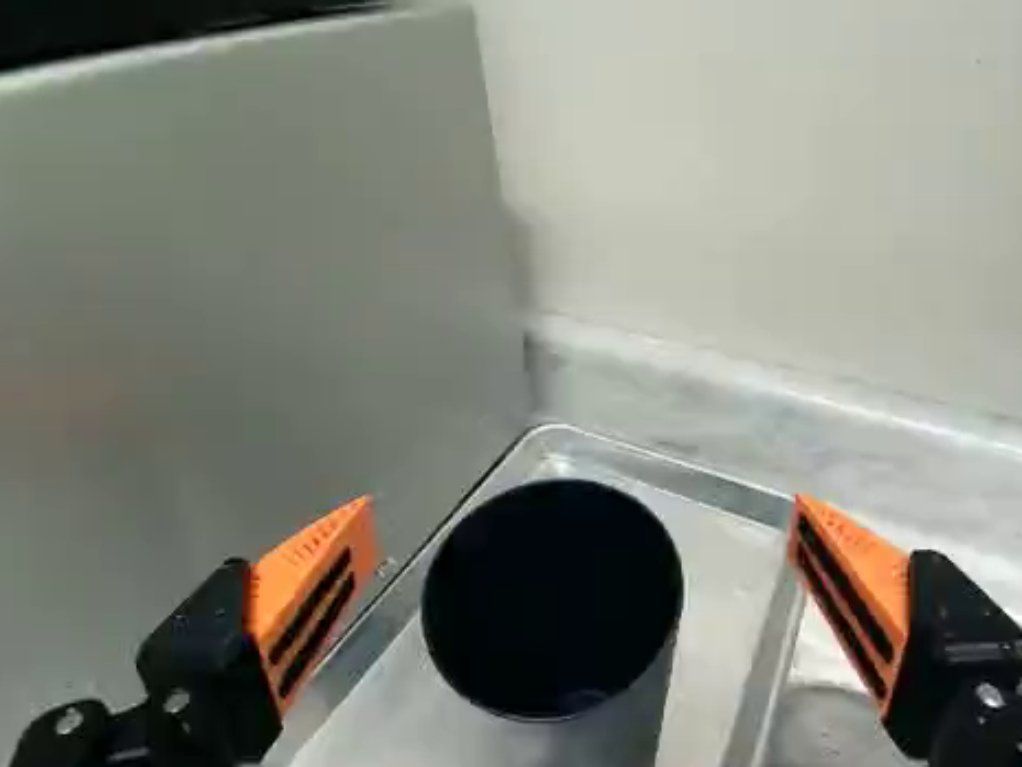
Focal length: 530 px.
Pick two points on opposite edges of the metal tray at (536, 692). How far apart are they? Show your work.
True span ≈ 23.8 cm
Edges: (350, 634), (753, 760)
Span in pixels = sqrt((753 - 350)^2 + (760 - 634)^2) = 422 px
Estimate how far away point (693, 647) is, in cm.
32.3
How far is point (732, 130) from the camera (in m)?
0.31
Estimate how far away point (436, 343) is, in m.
0.32
